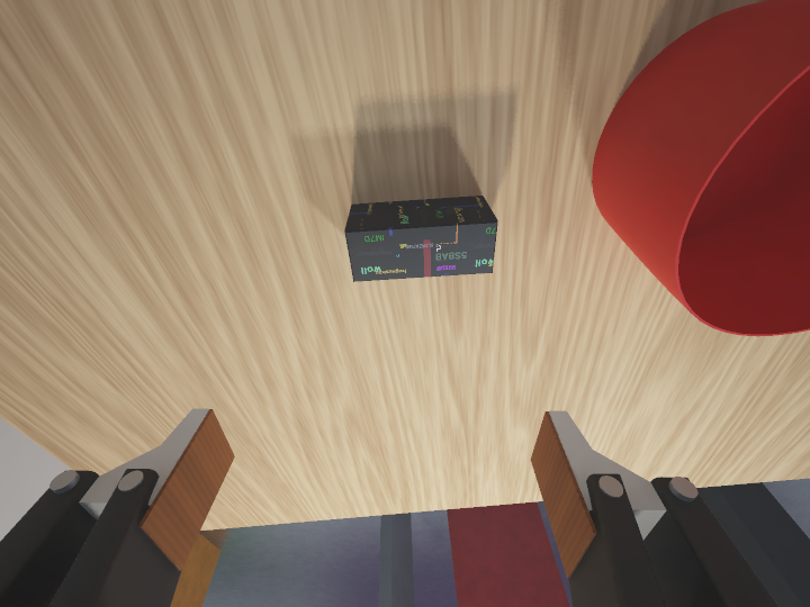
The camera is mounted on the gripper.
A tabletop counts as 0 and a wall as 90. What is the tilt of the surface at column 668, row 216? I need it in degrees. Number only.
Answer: 88
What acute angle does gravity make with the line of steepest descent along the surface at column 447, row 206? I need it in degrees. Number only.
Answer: 0
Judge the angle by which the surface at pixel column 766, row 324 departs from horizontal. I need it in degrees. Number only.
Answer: 88
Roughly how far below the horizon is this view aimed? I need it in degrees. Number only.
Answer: 53
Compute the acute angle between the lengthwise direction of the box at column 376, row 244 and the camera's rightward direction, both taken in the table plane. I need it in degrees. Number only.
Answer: 3
